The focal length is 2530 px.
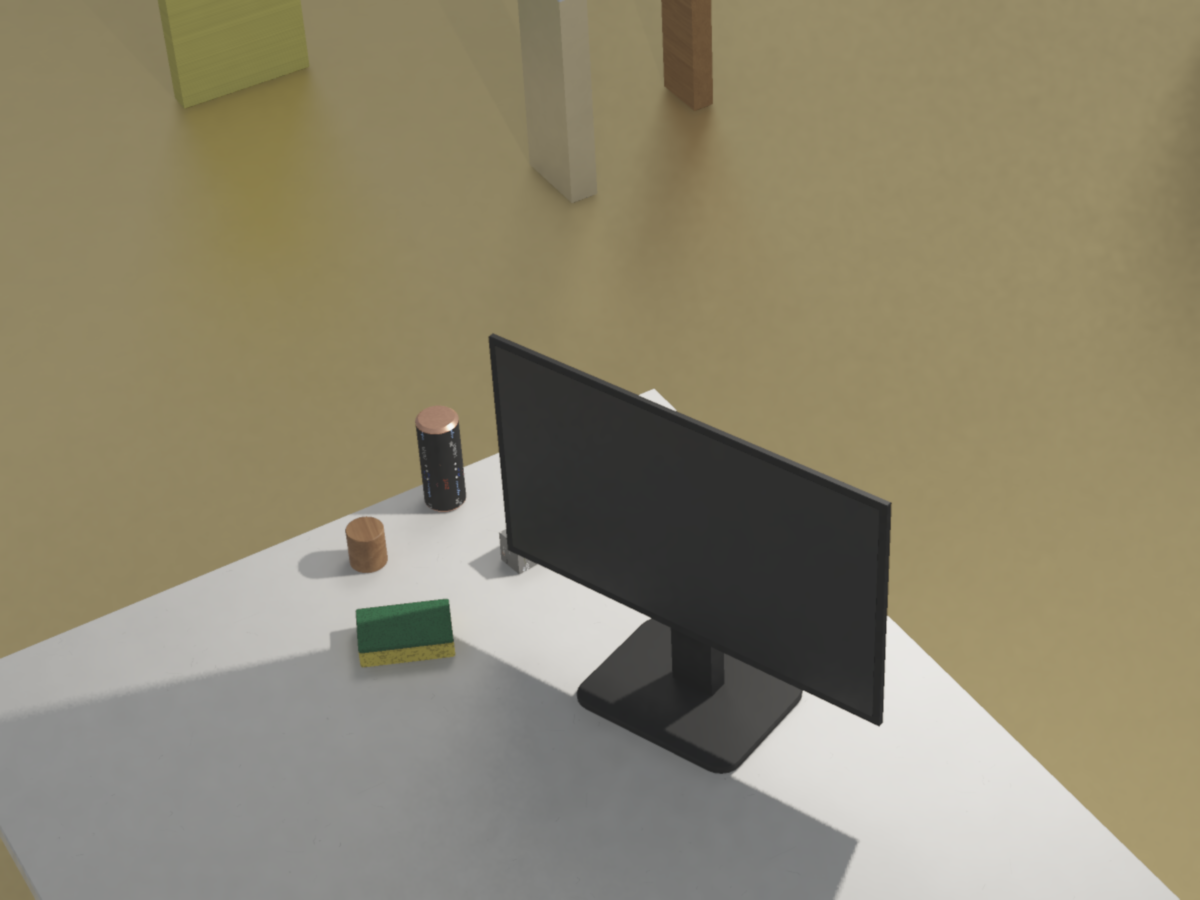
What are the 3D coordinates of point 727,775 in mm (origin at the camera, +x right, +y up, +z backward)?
(141, -359, -2787)

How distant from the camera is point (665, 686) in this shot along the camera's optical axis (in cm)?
288.3

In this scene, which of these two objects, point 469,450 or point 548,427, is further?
point 469,450

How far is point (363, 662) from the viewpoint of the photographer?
115.55 inches

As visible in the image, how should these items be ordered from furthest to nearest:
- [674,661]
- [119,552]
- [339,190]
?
[339,190] > [119,552] > [674,661]

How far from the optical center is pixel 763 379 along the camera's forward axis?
4.649 metres

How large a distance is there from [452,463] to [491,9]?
9.259 feet

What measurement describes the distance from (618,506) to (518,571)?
0.322 meters

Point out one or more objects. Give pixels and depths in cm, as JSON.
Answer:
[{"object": "sponge", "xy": [404, 632], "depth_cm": 294.2}, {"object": "can", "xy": [441, 458], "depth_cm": 308.8}]

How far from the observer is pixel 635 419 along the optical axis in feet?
8.735

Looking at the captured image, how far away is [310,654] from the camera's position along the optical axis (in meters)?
2.964

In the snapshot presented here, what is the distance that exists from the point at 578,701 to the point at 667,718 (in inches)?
4.24

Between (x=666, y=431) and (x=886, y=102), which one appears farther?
(x=886, y=102)

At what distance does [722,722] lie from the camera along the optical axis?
111.64 inches

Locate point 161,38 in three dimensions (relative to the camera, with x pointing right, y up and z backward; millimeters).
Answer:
(-988, 927, -5699)

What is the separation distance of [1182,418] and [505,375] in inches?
82.30

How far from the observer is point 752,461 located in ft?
8.477

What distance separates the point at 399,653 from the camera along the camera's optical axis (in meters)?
2.933
